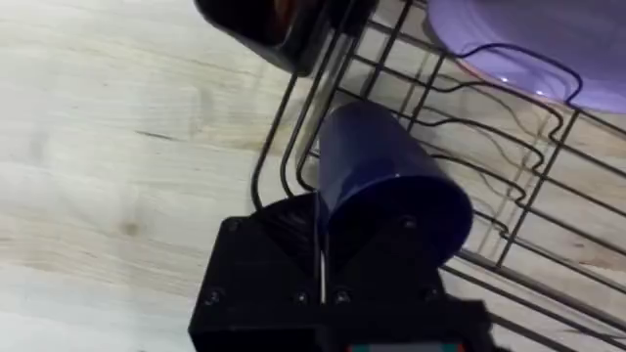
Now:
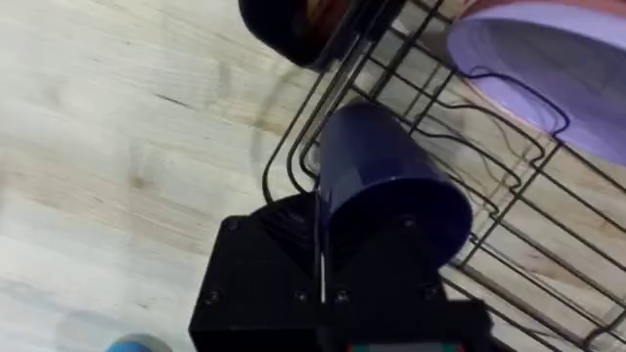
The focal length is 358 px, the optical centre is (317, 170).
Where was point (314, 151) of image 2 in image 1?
[312, 164]
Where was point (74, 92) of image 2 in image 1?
[56, 143]
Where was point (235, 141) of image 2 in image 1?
[226, 167]
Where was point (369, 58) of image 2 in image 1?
[352, 56]
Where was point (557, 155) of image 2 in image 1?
[577, 124]
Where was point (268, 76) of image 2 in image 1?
[251, 94]
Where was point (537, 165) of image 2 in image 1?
[557, 138]
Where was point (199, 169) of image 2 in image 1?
[192, 204]
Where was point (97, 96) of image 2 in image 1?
[79, 143]
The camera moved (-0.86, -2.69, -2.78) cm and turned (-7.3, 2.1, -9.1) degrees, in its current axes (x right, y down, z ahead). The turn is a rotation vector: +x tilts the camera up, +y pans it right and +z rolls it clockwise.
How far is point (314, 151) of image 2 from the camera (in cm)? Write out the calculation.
Same point in image 1: (312, 164)
Lens distortion: small
Corrected for the turn = (312, 164) rotated by (7.3, -2.1, 9.1) degrees = (303, 116)
Parallax in y = 116 - 151 = -35 px
Pixels from centre = 116 - 170 = -54 px
Depth = (focal length * move down - pixels from centre * move ahead) / parallax = (358 * (-2.69) - (-54) * (-2.78)) / (-35) = (-963.02 - 150.12) / (-35) = -1113.14 / (-35) = 31.8 cm
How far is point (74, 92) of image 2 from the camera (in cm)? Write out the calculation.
Same point in image 1: (56, 143)
Lens distortion: small
Corrected for the turn = (56, 143) rotated by (7.3, -2.1, 9.1) degrees = (40, 50)
Parallax in y = 50 - 92 = -42 px
Pixels from centre = 50 - 170 = -120 px
Depth = (focal length * move down - pixels from centre * move ahead) / parallax = (358 * (-2.69) - (-120) * (-2.78)) / (-42) = (-963.02 - 333.6) / (-42) = -1296.62 / (-42) = 30.9 cm
